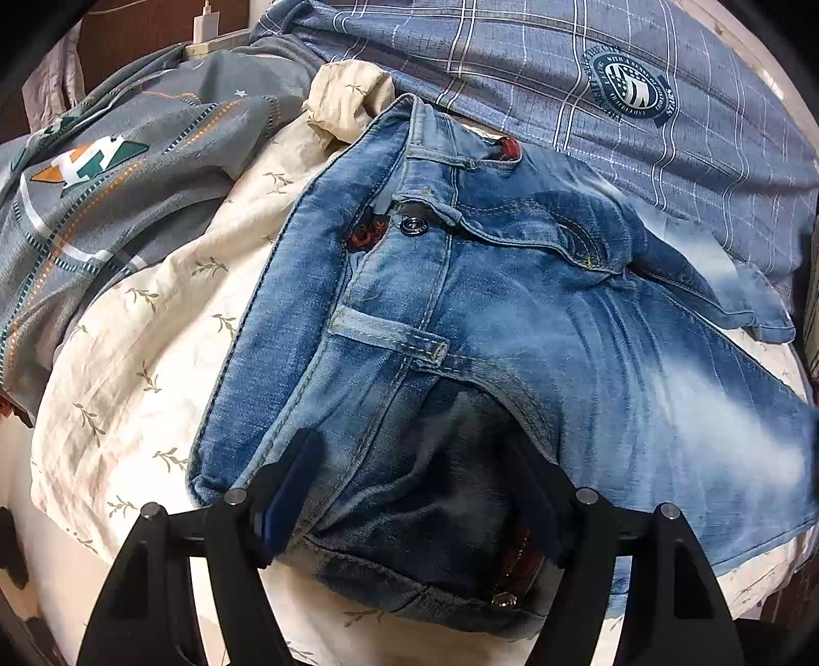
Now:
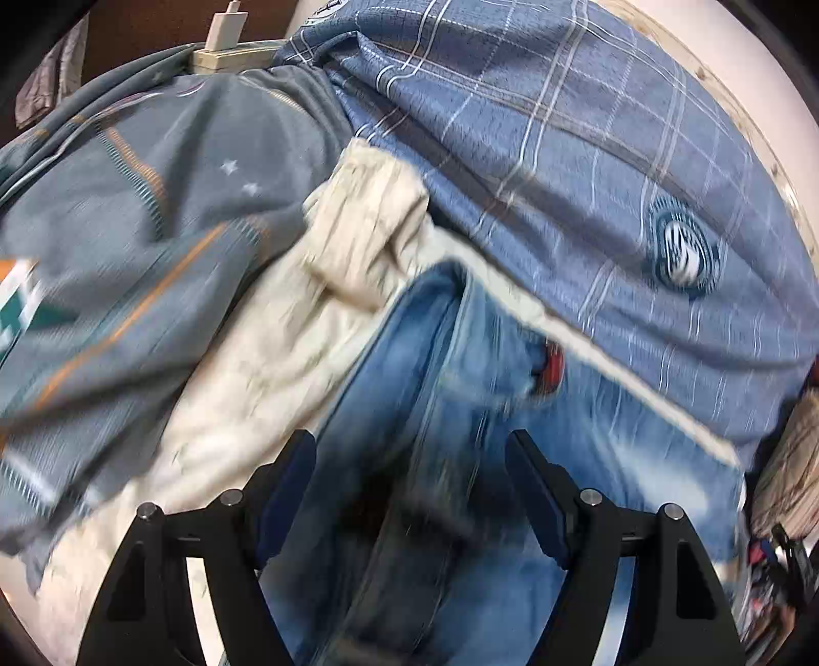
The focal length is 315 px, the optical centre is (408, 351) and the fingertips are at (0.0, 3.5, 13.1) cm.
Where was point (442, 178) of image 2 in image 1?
[404, 74]
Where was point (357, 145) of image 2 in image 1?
[330, 63]
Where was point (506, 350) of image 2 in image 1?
[461, 137]
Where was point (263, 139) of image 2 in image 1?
[261, 78]
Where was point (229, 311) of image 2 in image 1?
[255, 150]
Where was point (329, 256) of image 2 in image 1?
[325, 110]
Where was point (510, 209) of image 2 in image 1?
[462, 80]
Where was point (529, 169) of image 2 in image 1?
[464, 44]
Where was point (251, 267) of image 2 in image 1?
[269, 125]
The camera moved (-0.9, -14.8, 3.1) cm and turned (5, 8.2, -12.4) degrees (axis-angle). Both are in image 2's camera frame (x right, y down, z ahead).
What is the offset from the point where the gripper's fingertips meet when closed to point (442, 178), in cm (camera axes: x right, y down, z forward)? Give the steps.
Match in image 1: (404, 74)
Lens distortion: too large to triangulate
Depth by eye ≈ 27.9 cm
Right of the camera ≈ 3.4 cm
Down from the camera ≈ -17.4 cm
Offset = (right, down, depth) − fingertips = (3.4, -17.4, 27.9) − (0.0, 3.5, 13.1) = (3.4, -20.9, 14.8) cm
Between the fingers? no
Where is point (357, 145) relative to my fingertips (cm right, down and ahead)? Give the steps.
Match in image 1: (330, 63)
Lens distortion: too large to triangulate
Depth by eye ≈ 21.9 cm
Right of the camera ≈ -4.3 cm
Down from the camera ≈ -17.2 cm
Offset = (right, down, depth) − fingertips = (-4.3, -17.2, 21.9) − (0.0, 3.5, 13.1) = (-4.3, -20.7, 8.8) cm
Between the fingers? no
